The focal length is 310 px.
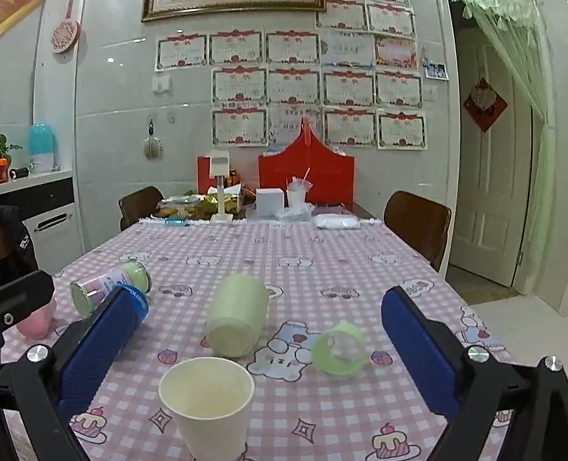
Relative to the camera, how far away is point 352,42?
129.5 cm

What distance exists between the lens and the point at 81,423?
0.719ft

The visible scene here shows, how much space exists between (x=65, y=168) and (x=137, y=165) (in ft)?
1.55

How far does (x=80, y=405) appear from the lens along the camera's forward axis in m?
0.06

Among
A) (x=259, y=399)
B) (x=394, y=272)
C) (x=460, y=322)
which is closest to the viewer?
(x=259, y=399)

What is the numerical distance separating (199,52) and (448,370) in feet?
5.21

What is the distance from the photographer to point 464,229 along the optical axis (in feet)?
7.36

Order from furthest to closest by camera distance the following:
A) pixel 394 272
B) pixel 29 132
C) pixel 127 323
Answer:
pixel 29 132 > pixel 394 272 > pixel 127 323

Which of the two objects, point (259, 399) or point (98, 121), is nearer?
point (259, 399)

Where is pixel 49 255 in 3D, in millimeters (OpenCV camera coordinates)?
(-1175, 158, 1239)

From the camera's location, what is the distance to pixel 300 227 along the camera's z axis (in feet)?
3.15

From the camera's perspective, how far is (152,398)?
281 mm

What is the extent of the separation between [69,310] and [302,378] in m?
0.39

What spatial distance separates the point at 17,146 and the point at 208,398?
5.701ft

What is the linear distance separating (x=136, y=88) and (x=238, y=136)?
605 millimetres

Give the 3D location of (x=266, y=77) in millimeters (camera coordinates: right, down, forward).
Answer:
(-75, -720, 1342)

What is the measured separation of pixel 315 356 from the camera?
13.65 inches

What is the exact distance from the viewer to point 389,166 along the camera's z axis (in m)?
1.47

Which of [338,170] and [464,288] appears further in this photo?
[464,288]

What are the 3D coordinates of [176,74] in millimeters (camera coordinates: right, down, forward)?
(-520, -766, 1323)

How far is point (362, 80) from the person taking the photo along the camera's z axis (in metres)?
1.35

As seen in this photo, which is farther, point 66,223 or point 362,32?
point 66,223

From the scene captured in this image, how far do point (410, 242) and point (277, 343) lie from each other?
0.72 metres
